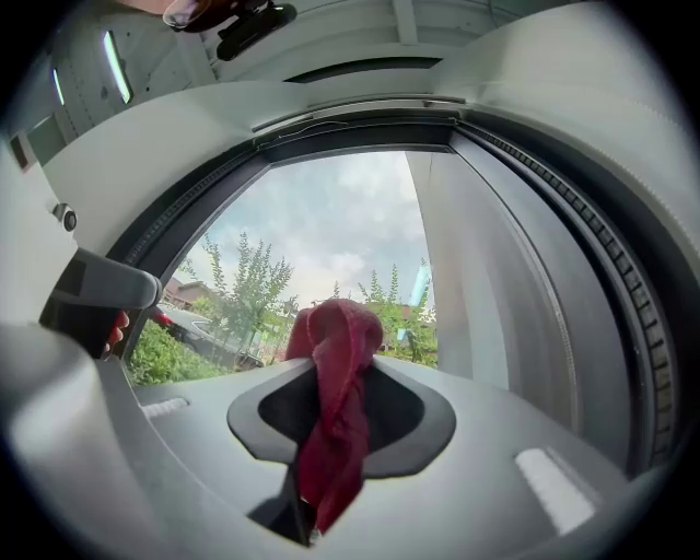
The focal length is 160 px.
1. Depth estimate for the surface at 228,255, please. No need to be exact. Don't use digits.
eight feet
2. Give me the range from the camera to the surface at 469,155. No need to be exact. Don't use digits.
one foot
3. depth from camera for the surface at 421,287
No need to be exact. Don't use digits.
seven feet
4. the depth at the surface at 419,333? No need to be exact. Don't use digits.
six feet
